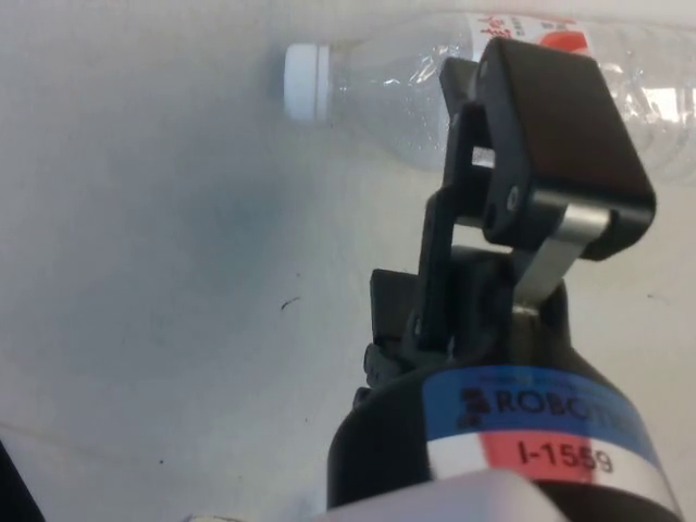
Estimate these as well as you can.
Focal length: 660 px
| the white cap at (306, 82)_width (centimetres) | 1.8 |
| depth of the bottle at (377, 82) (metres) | 0.268 |
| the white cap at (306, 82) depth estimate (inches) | 10.7 |
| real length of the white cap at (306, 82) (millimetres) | 31 |
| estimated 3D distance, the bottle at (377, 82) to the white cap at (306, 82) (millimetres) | 29 |
